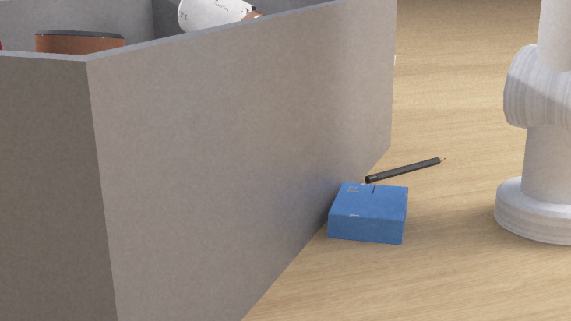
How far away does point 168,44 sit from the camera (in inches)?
12.72

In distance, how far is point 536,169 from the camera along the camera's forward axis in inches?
22.42

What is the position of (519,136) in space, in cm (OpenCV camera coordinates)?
(35.5, -3.6, 89.4)

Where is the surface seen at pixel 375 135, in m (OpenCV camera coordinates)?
(0.116, -0.033, 0.766)

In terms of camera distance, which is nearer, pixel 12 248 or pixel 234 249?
pixel 12 248

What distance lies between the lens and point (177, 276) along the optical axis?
360 millimetres

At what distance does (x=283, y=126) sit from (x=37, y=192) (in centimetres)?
22.3

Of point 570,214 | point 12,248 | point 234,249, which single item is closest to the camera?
point 12,248

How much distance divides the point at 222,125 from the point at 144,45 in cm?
9.2

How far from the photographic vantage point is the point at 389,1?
2.466ft

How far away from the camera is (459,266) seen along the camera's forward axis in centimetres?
52.6

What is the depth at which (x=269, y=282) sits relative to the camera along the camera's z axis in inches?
19.49

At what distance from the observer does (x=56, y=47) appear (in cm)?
55.6

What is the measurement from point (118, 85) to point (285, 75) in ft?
0.678

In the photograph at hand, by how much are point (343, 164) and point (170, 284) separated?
0.335m

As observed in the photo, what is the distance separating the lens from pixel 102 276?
1.000 feet
